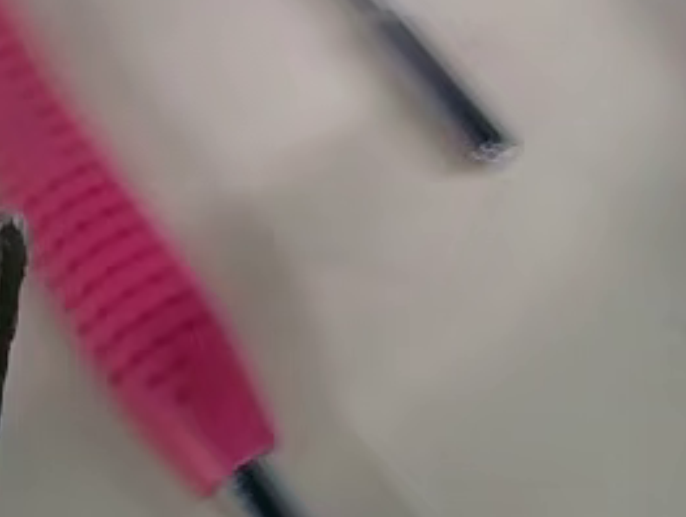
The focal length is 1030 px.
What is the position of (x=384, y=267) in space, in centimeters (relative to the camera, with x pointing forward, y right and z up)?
(17.5, 0.7, -0.1)

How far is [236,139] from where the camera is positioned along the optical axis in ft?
0.59

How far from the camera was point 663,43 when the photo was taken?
7.39 inches

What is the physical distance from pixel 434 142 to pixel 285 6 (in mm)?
38

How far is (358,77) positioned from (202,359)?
0.197ft

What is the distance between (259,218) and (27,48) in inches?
1.95

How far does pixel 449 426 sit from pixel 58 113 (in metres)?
0.08

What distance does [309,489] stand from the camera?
6.44 inches

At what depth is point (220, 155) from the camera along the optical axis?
0.585ft

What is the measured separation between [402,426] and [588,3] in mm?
85

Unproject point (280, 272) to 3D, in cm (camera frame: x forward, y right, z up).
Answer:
(17.3, -1.0, -0.2)

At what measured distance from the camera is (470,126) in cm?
17.9

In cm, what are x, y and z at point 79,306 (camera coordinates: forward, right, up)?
(15.7, -4.0, -0.7)

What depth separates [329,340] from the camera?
0.560 ft

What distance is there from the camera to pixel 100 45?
182mm

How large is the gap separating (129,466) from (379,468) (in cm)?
3.9

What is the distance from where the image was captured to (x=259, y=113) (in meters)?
0.18

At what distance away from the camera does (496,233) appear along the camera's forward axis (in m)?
0.18
